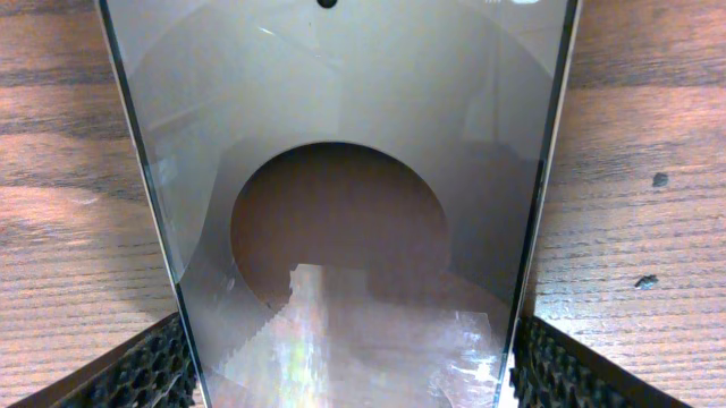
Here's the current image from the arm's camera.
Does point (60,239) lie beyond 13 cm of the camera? Nope.
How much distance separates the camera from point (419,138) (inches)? About 2.8 in.
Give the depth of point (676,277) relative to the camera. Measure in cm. About 8.6 cm.
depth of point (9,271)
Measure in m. About 0.093 m.
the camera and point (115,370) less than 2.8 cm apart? Nope.
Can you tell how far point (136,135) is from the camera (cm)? About 7.4 cm.
